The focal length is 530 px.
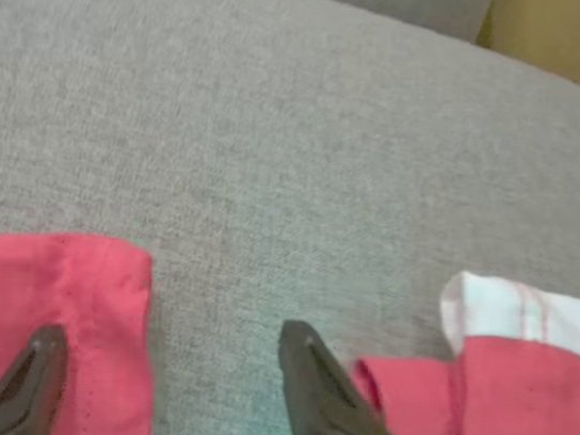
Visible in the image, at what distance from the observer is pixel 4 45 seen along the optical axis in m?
0.138

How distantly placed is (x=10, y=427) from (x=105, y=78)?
10.3cm

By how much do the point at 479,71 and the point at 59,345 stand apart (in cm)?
19.2

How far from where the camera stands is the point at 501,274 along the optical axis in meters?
0.159

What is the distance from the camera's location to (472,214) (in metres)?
0.168

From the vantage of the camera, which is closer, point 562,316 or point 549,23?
point 562,316

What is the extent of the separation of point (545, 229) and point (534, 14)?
271mm

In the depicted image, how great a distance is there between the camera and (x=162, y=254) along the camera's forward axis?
120mm

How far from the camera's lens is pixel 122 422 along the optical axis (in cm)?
9.2

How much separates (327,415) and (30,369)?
5.1cm

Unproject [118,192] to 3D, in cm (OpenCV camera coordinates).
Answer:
(-4.1, -0.7, 12.4)

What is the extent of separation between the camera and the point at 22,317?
0.312 feet

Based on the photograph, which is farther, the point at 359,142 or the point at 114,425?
the point at 359,142

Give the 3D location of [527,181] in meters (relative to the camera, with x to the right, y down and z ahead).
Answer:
(0.073, -0.010, 0.189)

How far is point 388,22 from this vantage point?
23.5cm

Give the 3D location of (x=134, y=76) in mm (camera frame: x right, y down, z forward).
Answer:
(-43, -40, 149)

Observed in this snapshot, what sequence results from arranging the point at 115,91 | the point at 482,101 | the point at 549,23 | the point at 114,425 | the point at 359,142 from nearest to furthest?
the point at 114,425 → the point at 115,91 → the point at 359,142 → the point at 482,101 → the point at 549,23

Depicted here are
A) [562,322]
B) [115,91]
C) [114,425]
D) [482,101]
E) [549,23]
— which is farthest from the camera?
[549,23]

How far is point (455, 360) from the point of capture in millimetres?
116

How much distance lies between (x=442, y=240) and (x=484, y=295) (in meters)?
0.039

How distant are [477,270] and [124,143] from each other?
100mm

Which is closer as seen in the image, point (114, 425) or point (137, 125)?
point (114, 425)

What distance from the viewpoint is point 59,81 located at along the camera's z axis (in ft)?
0.450
